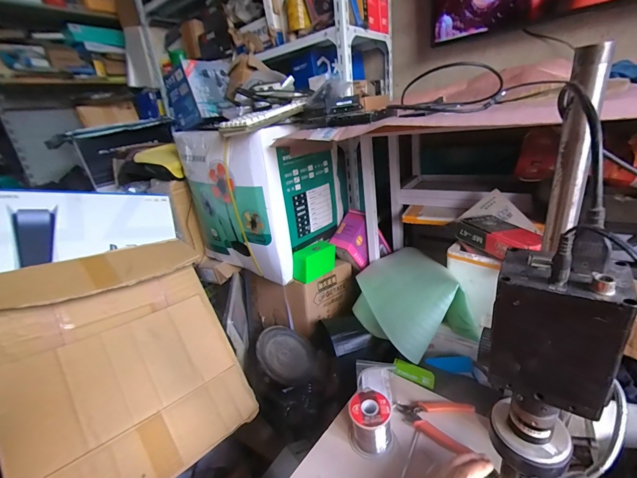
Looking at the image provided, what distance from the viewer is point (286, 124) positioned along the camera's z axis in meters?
0.858

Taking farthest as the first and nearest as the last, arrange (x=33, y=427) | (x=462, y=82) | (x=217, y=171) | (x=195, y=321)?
(x=462, y=82)
(x=217, y=171)
(x=195, y=321)
(x=33, y=427)

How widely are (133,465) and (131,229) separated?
747mm

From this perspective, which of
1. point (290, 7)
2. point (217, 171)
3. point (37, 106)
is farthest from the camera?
point (37, 106)

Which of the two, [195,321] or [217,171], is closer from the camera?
[195,321]

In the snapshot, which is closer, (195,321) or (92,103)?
(195,321)

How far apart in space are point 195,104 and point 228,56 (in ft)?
1.384

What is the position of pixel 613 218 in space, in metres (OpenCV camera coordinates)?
(0.763, -0.053, 0.782)

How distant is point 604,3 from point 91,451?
1.651 meters

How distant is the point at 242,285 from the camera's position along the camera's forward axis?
111.1 centimetres

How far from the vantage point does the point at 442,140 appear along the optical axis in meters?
1.545

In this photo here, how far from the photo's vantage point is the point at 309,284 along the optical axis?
1007 millimetres

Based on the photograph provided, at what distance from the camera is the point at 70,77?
1.358m

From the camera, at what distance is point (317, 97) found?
0.733 meters

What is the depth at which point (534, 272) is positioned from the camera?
0.643ft

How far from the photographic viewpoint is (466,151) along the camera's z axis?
1.559 metres

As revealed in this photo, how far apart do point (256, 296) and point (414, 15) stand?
1.260 m

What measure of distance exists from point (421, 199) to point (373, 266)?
0.344 metres

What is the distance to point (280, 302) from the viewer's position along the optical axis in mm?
1119

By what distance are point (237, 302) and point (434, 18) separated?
1219mm

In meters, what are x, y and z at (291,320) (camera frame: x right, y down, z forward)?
(-0.097, 0.296, 1.092)

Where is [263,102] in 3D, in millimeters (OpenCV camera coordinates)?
(-159, -394, 874)

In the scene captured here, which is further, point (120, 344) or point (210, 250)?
point (210, 250)
